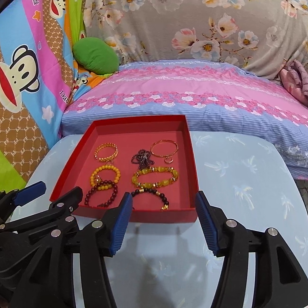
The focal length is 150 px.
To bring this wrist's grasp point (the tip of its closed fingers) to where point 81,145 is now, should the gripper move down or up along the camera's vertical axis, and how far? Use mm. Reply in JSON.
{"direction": "up", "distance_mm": 61}

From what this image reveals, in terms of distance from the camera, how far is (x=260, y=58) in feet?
2.273

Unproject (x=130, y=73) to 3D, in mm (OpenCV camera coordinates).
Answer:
(-146, -470, 767)

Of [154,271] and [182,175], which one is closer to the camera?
[154,271]

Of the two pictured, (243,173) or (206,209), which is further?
(243,173)

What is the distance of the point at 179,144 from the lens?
0.332 m

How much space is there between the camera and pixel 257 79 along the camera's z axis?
28.32 inches

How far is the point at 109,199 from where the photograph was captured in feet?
0.775

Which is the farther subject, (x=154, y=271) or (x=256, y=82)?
(x=256, y=82)

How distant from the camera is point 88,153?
0.335 meters

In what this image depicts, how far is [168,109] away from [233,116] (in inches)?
7.40

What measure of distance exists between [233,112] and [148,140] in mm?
257

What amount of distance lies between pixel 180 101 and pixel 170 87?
0.510 feet

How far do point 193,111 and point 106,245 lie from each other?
383 millimetres

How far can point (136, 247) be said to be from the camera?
0.588 feet

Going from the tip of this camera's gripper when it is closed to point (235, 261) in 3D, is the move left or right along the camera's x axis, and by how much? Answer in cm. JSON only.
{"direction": "right", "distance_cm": 2.6}

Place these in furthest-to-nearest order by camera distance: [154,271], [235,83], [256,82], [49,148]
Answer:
[256,82], [235,83], [49,148], [154,271]

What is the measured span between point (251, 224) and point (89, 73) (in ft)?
3.138

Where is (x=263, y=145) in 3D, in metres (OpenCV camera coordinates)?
(0.284, -0.026, 0.306)

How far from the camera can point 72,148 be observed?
36.9 cm

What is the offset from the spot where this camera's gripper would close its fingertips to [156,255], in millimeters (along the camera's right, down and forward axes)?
(-8, 98, 42)

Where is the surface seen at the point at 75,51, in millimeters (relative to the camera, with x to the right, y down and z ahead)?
(-455, -583, 595)

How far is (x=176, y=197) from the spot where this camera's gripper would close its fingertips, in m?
0.116

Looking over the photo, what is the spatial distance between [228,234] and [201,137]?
30.2 centimetres

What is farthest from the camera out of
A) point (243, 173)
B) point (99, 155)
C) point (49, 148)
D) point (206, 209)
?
point (49, 148)

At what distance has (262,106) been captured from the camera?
41.1 cm

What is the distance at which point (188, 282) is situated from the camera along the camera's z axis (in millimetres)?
134
